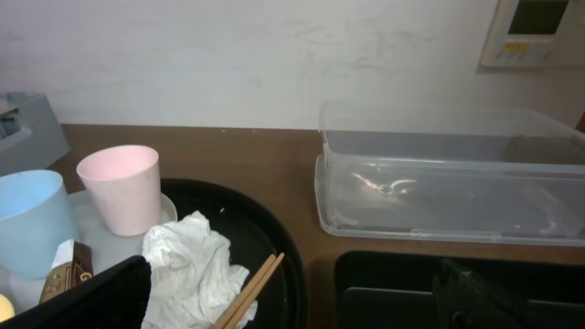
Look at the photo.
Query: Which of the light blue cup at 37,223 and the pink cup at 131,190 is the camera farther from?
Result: pink cup
